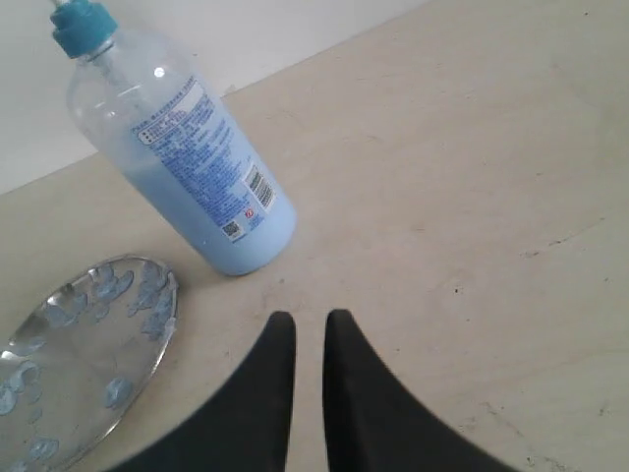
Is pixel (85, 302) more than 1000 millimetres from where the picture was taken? No
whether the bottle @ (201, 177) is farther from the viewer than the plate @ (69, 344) No
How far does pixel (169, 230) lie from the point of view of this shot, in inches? 19.7 inches.
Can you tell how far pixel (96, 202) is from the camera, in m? I'd estimate 0.629 metres.
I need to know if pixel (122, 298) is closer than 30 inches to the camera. Yes
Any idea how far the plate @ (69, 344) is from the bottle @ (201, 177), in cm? Estimated: 22.8 centimetres.
